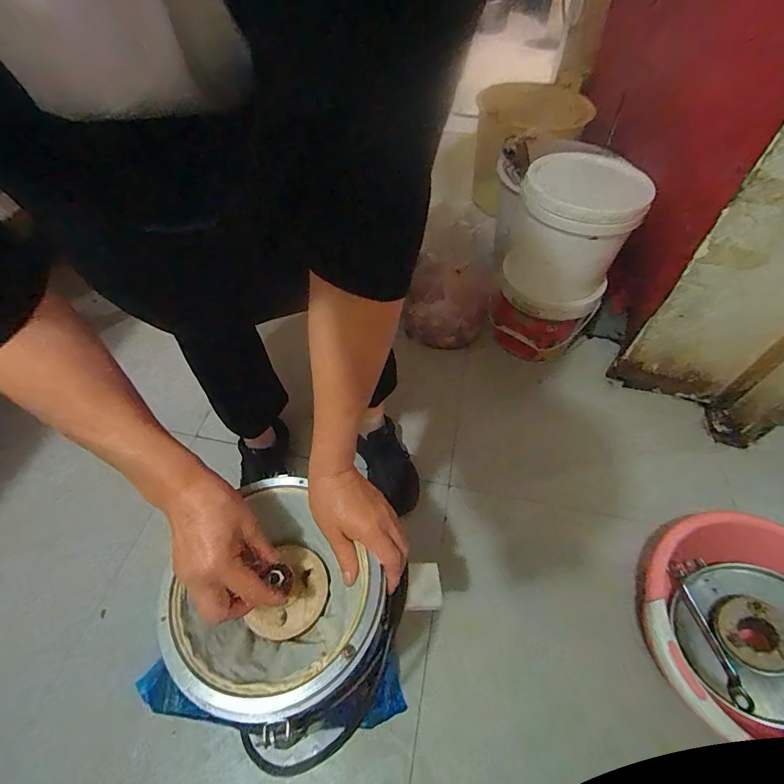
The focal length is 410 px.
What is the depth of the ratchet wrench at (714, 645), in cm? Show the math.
Opposite edges: (687, 564), (739, 709)
Actual span parallel to the image plane ≈ 25.3 cm
Span in the image = √((739 − 687)² + (709 − 564)²) = 154 px
Distance = focal length × actual span / span in the image = 410 × 25.3 / 154 = 67.4 cm
